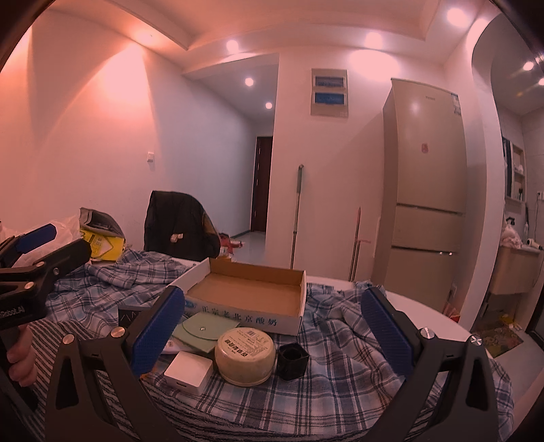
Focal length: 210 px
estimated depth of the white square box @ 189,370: 7.2 inches.
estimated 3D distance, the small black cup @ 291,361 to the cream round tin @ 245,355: 2.1 inches.
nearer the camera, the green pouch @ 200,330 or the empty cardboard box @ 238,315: The green pouch.
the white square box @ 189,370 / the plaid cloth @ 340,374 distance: 7.4 inches.
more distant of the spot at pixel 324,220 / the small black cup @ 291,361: The spot at pixel 324,220.
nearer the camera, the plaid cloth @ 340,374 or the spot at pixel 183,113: The plaid cloth @ 340,374.
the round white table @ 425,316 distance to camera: 13.1 inches.
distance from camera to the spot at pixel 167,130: 79.3 inches.
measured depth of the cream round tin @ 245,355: 7.7 inches.
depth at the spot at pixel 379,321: 3.2 inches.
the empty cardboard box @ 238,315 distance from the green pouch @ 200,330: 2.7 inches.
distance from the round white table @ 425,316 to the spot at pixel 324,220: 53.0 inches.
